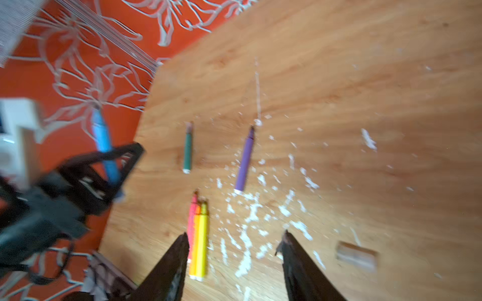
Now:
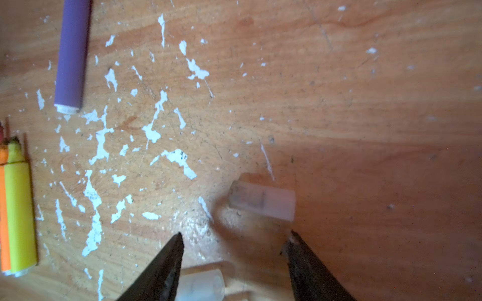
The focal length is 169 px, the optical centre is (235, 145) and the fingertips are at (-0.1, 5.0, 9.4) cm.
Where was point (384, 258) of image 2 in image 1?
out of view
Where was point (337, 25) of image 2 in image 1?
[389, 174]
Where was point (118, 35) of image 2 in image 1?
[266, 160]
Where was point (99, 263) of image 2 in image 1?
[246, 282]
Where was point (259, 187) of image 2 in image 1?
[354, 250]
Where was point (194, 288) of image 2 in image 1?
out of view
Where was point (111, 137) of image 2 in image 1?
[260, 209]
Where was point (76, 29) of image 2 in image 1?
[247, 155]
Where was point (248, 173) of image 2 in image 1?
[344, 241]
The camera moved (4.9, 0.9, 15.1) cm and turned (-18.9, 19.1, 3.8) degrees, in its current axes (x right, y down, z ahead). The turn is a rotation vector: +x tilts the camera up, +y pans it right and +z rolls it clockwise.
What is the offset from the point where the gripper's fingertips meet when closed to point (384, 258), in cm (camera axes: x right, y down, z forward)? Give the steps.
In image 1: out of view, so can't triangulate
Depth ≈ 8.4 cm
Right of the camera ≈ 7.4 cm
Down from the camera ≈ 5.3 cm
From the fingertips = (right, down, depth) − fingertips = (7.4, 5.3, 8.4) − (-0.1, 5.0, 9.4) = (7.5, 0.3, -1.0) cm
Is that point where the fingertips would close? no
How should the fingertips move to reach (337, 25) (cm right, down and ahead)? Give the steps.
In image 1: (389, 174)
Lens distortion: small, but non-square pixels can throw off triangulation
Depth ≈ 9.1 cm
Right of the camera ≈ 5.5 cm
Down from the camera ≈ -6.1 cm
From the fingertips = (right, down, depth) − fingertips = (5.5, -6.1, 9.1) − (-0.1, 5.0, 9.4) = (5.6, -11.1, -0.3) cm
Is that point where the fingertips would close? no
